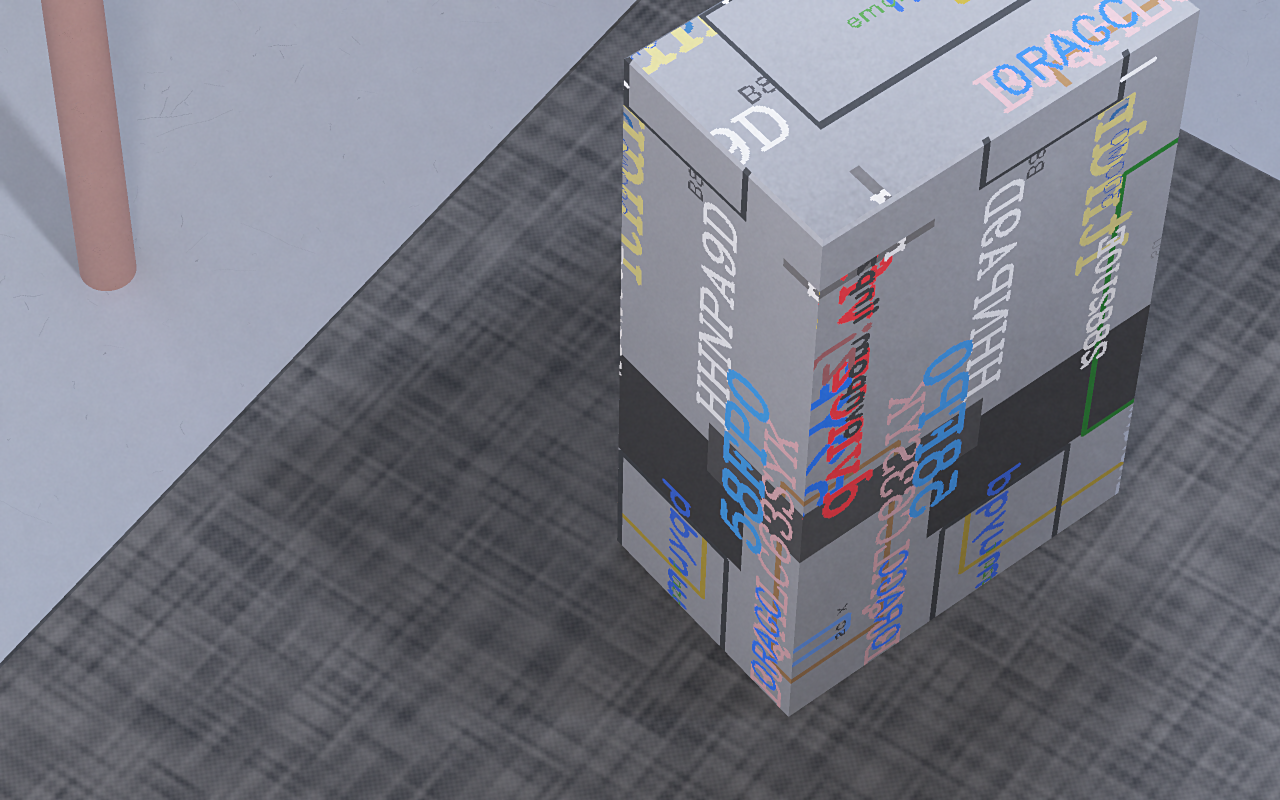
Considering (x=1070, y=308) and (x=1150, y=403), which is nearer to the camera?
(x=1070, y=308)

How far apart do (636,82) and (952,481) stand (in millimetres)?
135

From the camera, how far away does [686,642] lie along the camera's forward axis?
1017 millimetres

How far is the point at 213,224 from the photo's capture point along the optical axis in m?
2.186

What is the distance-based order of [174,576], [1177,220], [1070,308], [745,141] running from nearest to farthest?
[745,141]
[1070,308]
[174,576]
[1177,220]

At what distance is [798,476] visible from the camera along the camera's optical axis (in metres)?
0.933

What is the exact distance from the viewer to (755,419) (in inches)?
36.84

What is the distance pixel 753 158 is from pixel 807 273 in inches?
1.00

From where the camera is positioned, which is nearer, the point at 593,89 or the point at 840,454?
the point at 840,454

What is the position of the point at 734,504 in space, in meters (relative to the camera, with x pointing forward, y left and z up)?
(0.967, -0.021, -0.023)

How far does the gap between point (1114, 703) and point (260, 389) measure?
1.157 meters

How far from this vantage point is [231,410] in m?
2.118

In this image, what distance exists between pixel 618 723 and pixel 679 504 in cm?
5.3

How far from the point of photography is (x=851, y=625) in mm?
994

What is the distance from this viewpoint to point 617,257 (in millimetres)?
1085

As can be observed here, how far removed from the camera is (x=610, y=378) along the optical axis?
1.063 meters

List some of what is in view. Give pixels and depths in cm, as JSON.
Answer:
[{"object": "box", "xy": [881, 303], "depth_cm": 90.1}]

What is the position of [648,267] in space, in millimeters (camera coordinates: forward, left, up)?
(940, -2, 28)
